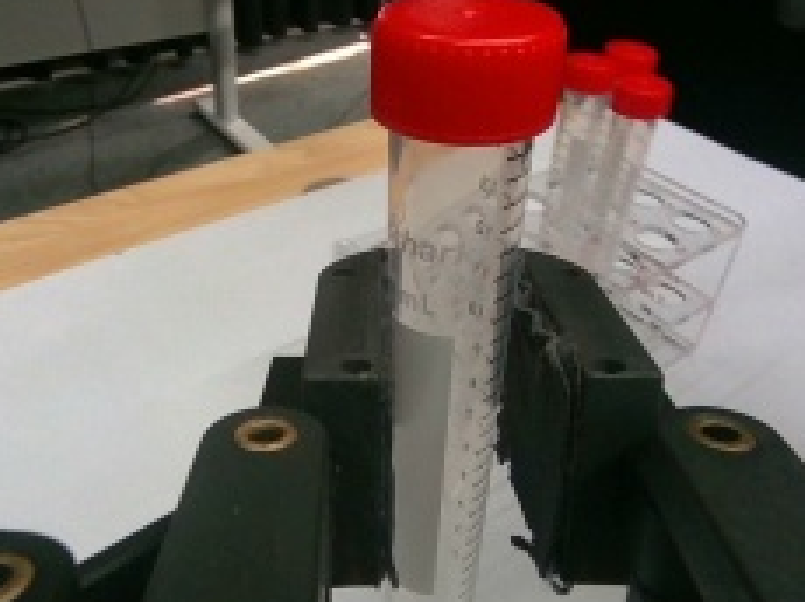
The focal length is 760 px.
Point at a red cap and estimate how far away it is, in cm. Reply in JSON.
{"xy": [467, 47], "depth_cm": 6.4}
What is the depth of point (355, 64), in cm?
230.5
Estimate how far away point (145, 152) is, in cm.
179.5
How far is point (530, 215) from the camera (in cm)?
31.7
